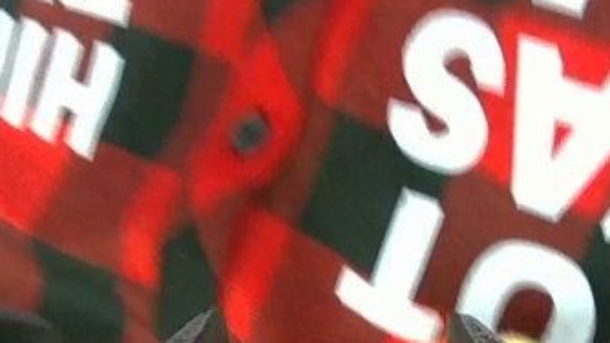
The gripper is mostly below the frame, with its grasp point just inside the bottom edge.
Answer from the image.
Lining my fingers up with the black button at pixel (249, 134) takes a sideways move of 2.5 centimeters to the left.
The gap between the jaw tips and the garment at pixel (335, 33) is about 8.6 centimeters.
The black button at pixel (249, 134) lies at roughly 20.2 centimeters from the camera.
